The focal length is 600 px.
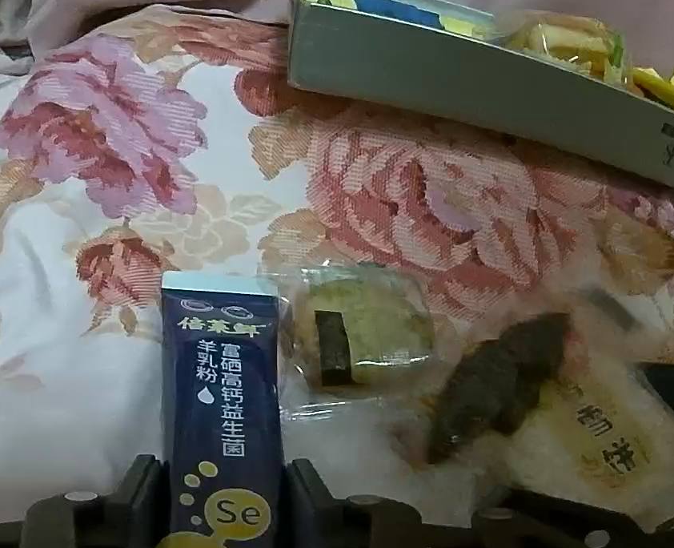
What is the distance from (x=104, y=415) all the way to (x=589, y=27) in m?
0.257

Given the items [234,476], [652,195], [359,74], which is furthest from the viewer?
[652,195]

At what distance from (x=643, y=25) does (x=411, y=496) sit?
580mm

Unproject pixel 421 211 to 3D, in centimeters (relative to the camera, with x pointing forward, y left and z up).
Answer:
(26.7, -3.8, 2.8)

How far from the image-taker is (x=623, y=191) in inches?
10.54

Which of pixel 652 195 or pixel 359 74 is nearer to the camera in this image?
pixel 359 74

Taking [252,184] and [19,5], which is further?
[19,5]

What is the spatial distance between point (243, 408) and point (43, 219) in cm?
12.0

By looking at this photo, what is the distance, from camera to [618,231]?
271 millimetres

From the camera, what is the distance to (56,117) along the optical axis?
232 millimetres

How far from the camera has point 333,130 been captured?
0.259 m

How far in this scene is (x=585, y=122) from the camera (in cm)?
23.8

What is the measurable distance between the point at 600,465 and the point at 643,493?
1.9 centimetres

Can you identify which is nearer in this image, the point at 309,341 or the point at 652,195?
the point at 309,341

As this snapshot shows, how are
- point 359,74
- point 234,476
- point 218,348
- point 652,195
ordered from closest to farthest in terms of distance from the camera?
point 234,476 → point 218,348 → point 359,74 → point 652,195

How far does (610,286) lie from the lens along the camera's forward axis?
0.908ft

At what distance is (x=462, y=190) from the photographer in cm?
26.5

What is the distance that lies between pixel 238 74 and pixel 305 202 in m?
0.065

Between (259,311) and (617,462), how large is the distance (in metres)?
0.125

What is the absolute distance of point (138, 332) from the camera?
0.618ft

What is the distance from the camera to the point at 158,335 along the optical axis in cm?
18.9

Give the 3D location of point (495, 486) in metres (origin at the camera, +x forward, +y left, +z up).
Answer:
(0.168, -0.050, -0.062)

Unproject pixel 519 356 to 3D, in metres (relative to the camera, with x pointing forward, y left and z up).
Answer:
(0.184, -0.059, -0.025)
